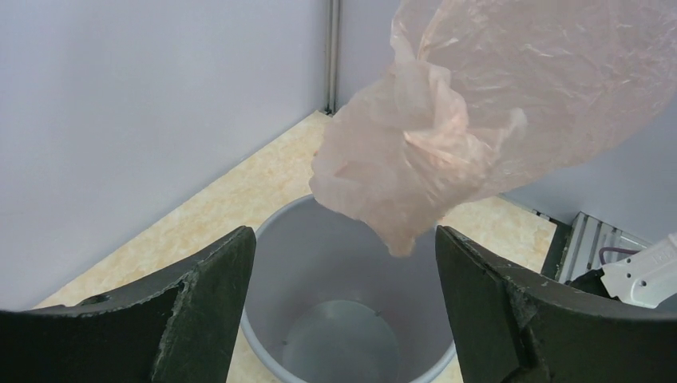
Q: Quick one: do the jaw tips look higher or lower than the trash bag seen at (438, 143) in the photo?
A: Lower
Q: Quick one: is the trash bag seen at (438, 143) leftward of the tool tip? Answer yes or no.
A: No
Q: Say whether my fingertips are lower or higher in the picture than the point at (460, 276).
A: Higher
